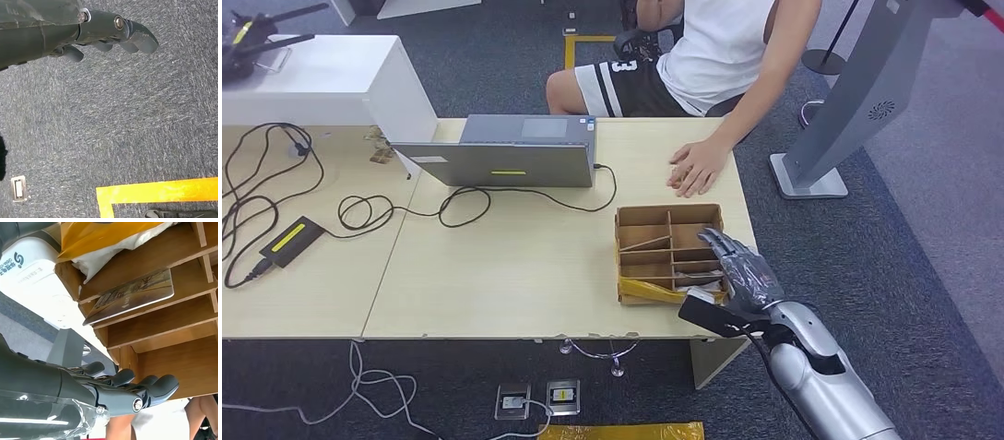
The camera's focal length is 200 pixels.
Prompt: Compared with the surface at <152, 426>, is the surface at <191, 360> closer to the camera? Yes or no?
Response: yes

Prompt: What's the distance to the surface at <176, 372> from the camera position (centimetres)?
Response: 22.8 centimetres

Prompt: Distance of the surface at <173, 349> from camera < 10 centimetres? Yes or no?
Response: no

Prompt: From the camera, how far is the surface at <184, 357> (centimetres)?
Response: 23.1 centimetres

